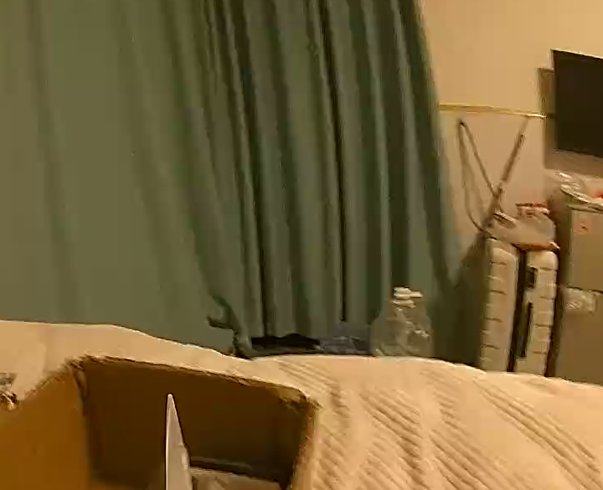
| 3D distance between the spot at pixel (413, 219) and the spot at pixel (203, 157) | 0.9 m. |
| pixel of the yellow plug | No yellow plug in this image. |
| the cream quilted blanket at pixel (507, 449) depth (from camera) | 0.5 m. |
